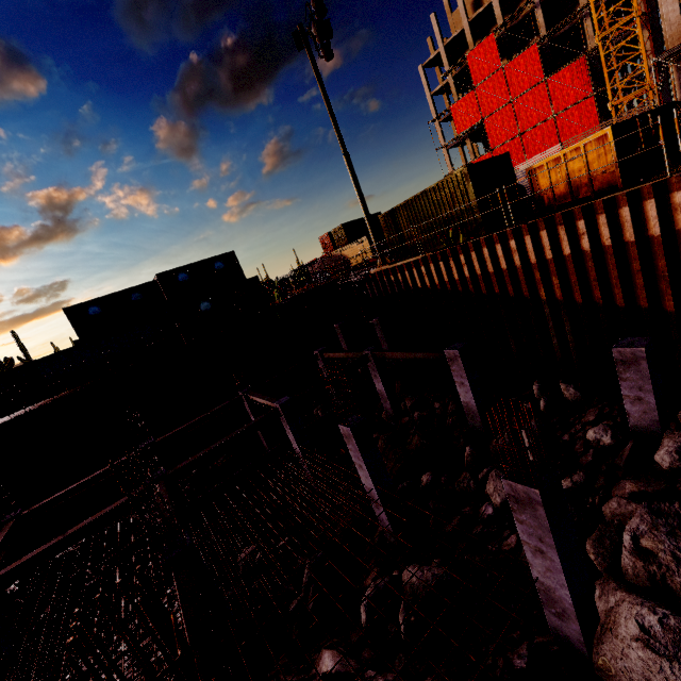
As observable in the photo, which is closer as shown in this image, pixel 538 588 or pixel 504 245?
pixel 538 588

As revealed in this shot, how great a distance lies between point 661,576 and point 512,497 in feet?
10.3

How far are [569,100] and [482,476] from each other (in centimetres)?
4594

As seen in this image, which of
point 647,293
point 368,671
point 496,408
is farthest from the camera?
point 496,408

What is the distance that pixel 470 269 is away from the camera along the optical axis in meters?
13.0

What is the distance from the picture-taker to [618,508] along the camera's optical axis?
755 cm

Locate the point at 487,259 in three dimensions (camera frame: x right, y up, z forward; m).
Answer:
(5.26, 2.91, 12.16)

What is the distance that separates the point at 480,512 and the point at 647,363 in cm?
585

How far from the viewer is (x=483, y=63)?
1674 inches

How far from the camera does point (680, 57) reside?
55.1ft

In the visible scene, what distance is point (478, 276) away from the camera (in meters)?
12.8

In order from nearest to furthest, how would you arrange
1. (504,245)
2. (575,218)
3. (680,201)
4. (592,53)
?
(680,201) < (575,218) < (504,245) < (592,53)

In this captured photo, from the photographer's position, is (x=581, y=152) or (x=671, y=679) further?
(x=581, y=152)

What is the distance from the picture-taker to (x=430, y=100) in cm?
5153

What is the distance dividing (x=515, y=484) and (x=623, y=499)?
440cm

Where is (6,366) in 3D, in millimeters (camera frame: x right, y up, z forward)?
(-26054, -2036, 26594)

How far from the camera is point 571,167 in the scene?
10594 millimetres

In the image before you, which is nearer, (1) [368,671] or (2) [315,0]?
(1) [368,671]

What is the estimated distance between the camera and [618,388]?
34.8 feet

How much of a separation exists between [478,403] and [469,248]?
571 cm

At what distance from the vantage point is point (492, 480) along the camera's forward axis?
1026cm

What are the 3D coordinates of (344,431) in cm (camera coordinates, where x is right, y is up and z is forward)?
(11, -258, 965)

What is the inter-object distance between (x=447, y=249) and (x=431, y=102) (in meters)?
51.1
